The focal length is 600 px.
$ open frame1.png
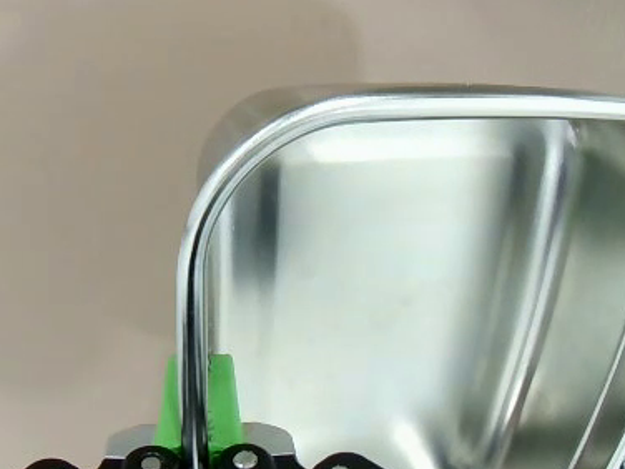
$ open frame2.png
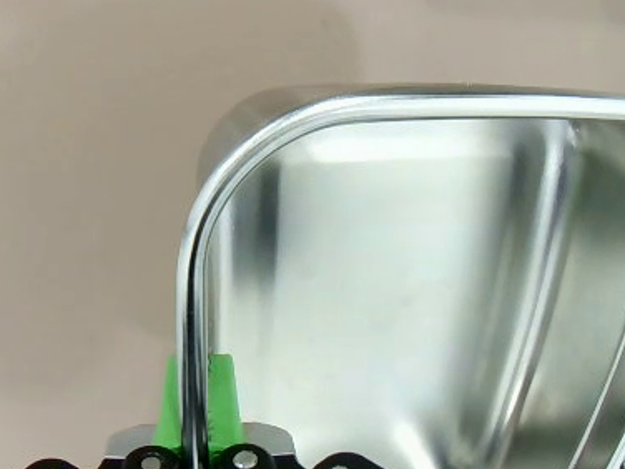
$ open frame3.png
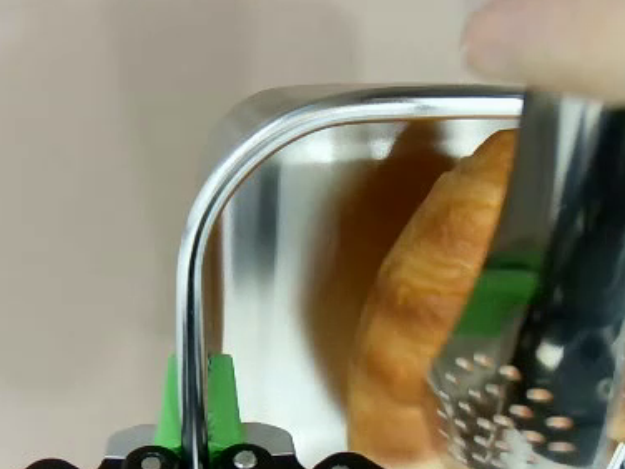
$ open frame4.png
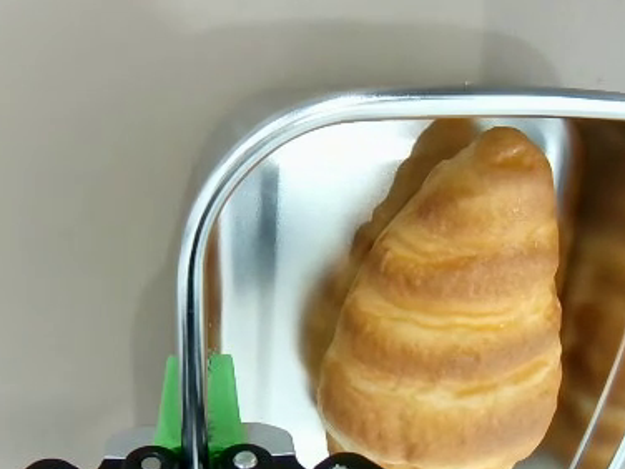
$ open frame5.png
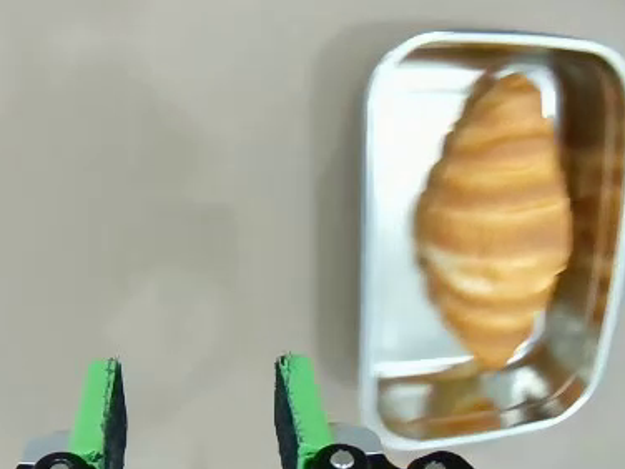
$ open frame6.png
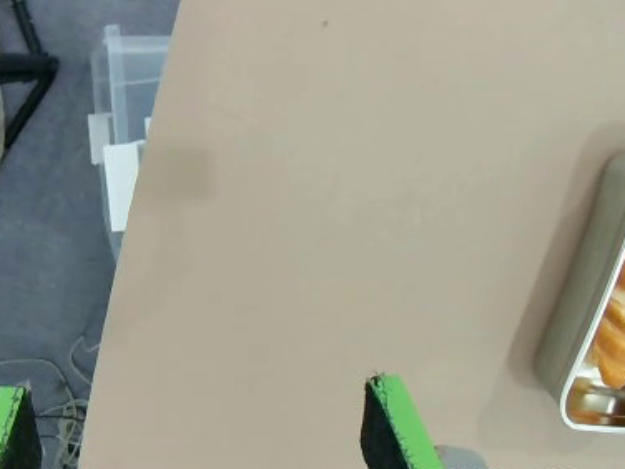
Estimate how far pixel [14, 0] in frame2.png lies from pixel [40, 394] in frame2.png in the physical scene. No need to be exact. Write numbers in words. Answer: Ten inches
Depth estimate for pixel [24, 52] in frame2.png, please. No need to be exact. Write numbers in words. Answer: Eleven inches
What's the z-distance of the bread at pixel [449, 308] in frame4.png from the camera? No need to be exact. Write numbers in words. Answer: Five inches
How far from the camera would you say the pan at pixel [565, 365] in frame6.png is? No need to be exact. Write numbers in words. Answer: Fourteen inches
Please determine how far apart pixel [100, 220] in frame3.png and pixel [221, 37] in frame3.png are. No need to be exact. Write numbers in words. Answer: Five inches
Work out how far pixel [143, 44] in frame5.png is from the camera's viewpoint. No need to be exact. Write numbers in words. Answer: Ten inches
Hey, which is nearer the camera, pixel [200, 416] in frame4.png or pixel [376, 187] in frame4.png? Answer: Pixel [200, 416] in frame4.png
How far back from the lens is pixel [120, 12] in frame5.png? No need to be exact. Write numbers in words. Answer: Ten inches
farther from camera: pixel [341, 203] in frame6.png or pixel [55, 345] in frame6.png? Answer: Pixel [55, 345] in frame6.png
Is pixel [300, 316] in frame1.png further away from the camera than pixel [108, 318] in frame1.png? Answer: No
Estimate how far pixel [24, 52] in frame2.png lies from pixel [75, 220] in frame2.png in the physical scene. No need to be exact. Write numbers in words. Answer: Four inches
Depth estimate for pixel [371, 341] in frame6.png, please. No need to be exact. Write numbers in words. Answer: Fifteen inches
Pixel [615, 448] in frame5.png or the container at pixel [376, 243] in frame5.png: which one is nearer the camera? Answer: The container at pixel [376, 243] in frame5.png
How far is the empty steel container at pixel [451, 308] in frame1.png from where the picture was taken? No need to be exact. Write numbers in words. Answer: Nine inches
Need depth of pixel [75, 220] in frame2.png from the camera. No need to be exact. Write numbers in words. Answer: Thirteen inches
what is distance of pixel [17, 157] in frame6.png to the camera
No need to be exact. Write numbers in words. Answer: Forty-one inches
